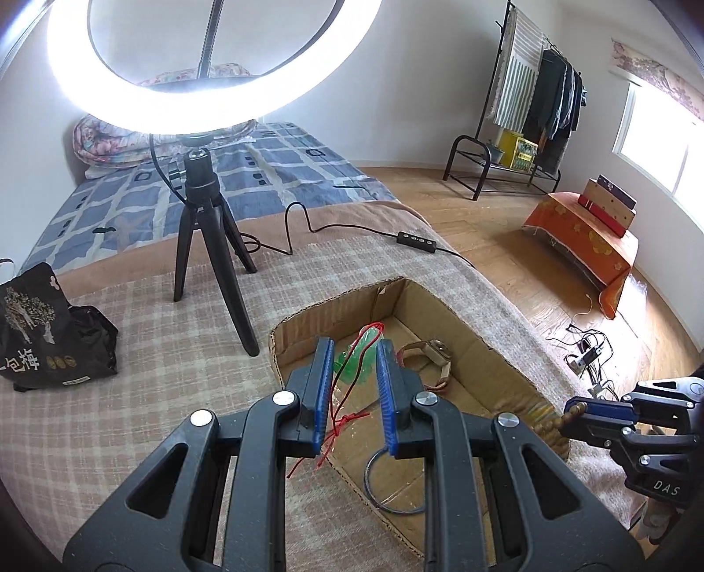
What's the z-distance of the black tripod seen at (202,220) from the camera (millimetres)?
208 mm

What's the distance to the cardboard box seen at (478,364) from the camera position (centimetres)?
24.3 cm

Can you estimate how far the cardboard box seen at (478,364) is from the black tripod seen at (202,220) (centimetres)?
29.5 cm

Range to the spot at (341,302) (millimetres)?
256 mm

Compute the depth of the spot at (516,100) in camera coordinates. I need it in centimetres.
134.1 cm

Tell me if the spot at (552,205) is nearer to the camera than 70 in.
yep

